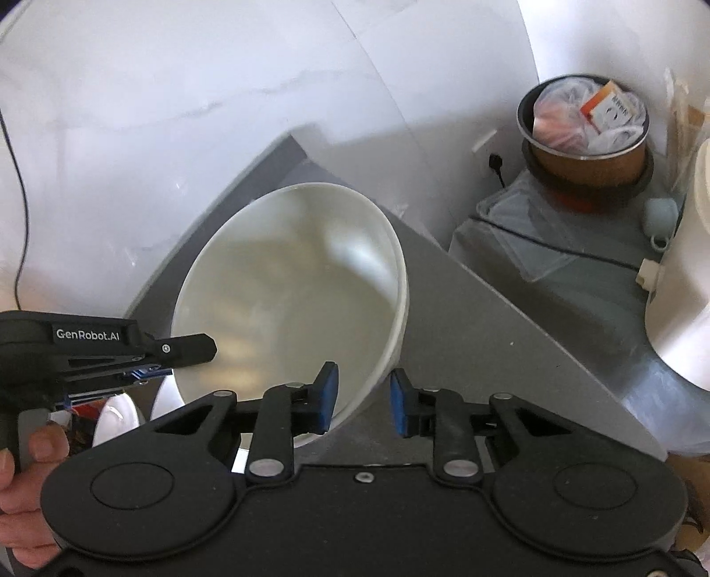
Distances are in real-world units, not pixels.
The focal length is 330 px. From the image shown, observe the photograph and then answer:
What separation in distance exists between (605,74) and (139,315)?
0.951m

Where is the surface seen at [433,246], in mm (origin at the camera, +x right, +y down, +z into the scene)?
(58, -39, 268)

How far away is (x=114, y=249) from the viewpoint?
1.200 feet

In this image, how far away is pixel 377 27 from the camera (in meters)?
0.371

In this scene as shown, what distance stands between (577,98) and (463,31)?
23.3 centimetres

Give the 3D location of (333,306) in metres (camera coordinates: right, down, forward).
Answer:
(-0.018, 0.008, 0.195)

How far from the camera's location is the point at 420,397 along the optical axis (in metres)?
0.097

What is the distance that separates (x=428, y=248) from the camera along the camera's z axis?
0.883 feet

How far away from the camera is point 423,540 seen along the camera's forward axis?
0.129ft

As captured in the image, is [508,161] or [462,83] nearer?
[462,83]

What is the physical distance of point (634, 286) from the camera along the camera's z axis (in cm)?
36.1

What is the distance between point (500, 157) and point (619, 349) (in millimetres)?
483

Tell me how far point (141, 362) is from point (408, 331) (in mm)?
180

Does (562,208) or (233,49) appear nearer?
(233,49)

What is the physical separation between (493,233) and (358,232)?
0.407 m

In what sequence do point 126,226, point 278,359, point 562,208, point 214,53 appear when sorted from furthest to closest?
point 562,208 > point 126,226 > point 214,53 > point 278,359

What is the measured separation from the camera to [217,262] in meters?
0.186

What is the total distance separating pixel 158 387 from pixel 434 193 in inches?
23.41

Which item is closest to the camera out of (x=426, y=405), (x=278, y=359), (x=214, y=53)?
(x=426, y=405)

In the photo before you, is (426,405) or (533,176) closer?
(426,405)

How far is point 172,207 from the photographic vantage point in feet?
1.267

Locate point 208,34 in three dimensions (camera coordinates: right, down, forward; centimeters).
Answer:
(-18.8, -31.5, 27.4)

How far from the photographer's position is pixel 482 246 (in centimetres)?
51.9
